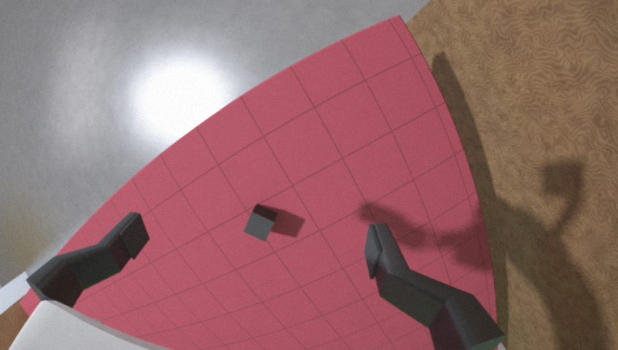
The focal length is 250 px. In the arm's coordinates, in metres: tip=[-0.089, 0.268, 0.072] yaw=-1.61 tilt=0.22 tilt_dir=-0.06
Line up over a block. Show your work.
Block: pixel (260, 222)
Spot straight below the gripper: (276, 178)
Offset right in the picture ≈ -0.010 m
Offset up in the picture ≈ -0.030 m
Picture right, in the arm's axes = (cos(yaw), sin(yaw)) = (cos(-1.61), sin(-1.61)) = (-0.039, -0.999)
Picture up, in the arm's axes = (-sin(yaw), cos(yaw)) = (0.999, -0.039)
Move = offset right × picture right + offset up × picture up = -0.010 × (-0.039, -0.999) + (-0.030) × (0.999, -0.039) = (-0.030, 0.011) m
Goal = tip + move = (-0.089, 0.268) + (-0.030, 0.011) = (-0.119, 0.279) m
Length of the move = √((-0.030)² + 0.011²) = 0.032 m
Lined up already (within 0.02 m)? 0.032 ≥ 0.02, so no
